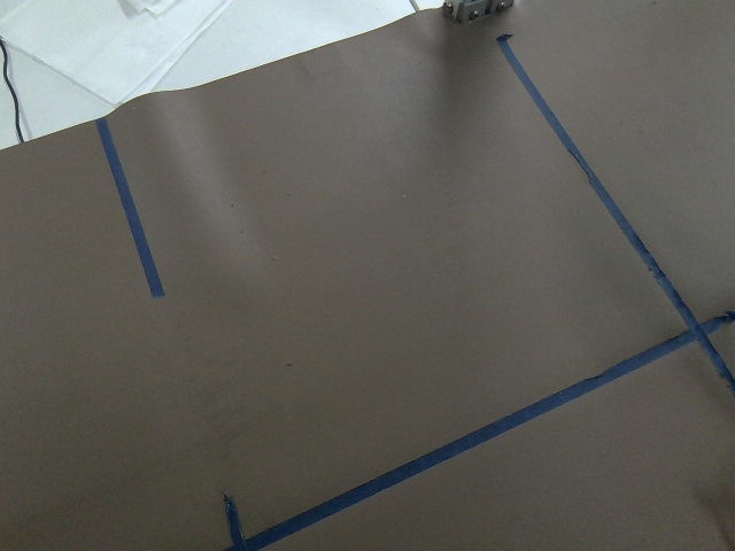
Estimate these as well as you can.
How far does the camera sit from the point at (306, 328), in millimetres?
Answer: 437
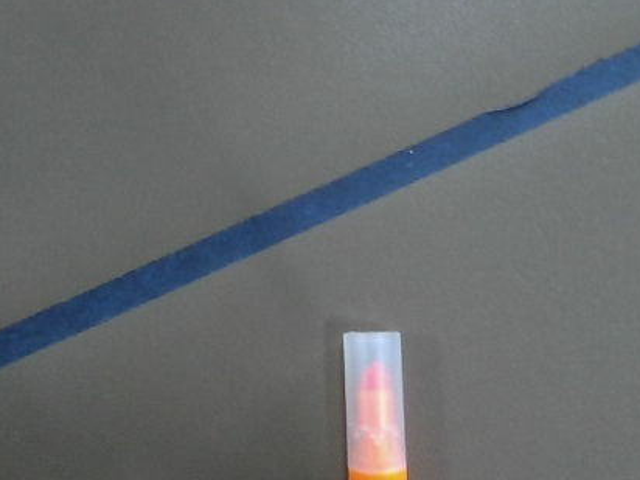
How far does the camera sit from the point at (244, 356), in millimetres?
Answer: 204
